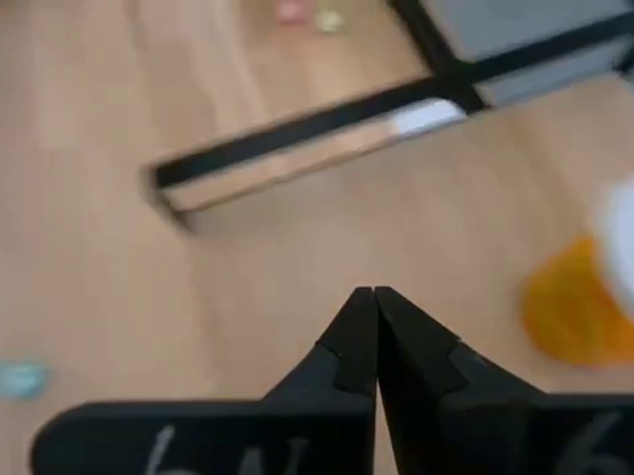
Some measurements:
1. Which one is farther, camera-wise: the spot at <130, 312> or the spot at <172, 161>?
the spot at <130, 312>
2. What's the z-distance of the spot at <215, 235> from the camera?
16.5 centimetres
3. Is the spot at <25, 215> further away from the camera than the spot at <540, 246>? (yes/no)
yes
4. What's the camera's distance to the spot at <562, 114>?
17.2 centimetres
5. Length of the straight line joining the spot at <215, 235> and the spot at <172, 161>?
3.3 centimetres
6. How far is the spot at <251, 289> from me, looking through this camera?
15.6 centimetres
